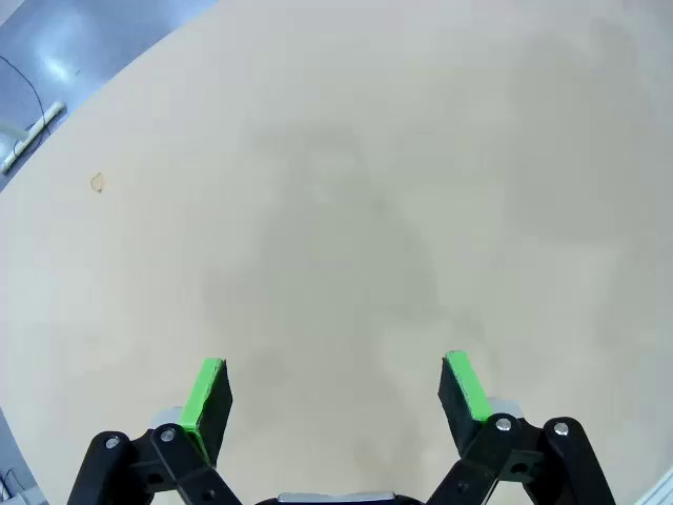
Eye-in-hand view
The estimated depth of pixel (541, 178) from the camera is 24.8 cm.
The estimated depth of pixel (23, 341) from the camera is 28.4 cm.
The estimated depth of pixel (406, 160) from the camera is 26.1 cm.
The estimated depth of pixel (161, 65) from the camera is 29.9 cm.
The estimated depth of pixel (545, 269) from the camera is 24.1 cm.
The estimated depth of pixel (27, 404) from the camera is 27.7 cm.
